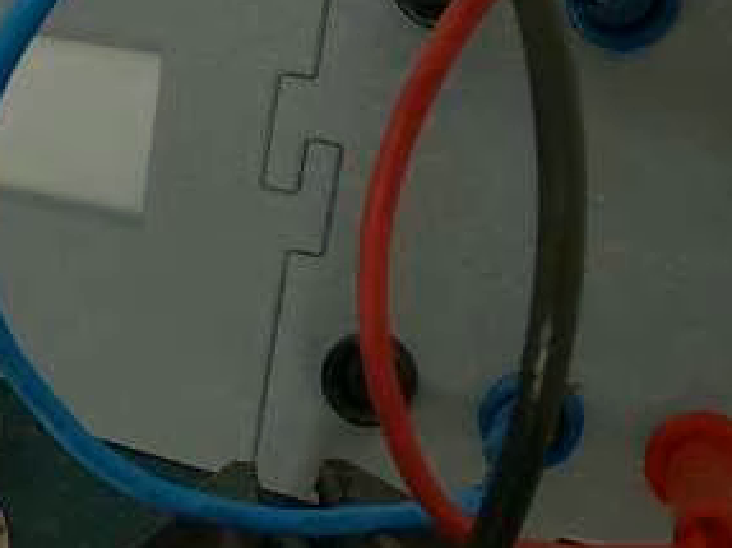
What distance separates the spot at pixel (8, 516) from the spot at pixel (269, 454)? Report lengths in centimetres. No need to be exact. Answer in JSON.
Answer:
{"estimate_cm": 5}
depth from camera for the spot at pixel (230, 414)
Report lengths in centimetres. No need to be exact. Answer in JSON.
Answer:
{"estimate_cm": 17}
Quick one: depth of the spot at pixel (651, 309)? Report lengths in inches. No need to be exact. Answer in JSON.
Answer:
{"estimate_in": 6}
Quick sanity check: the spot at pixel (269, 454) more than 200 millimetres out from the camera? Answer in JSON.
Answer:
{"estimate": false}
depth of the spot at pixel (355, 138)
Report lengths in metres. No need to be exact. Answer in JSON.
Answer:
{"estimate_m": 0.15}
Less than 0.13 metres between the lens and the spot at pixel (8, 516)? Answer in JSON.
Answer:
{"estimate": false}
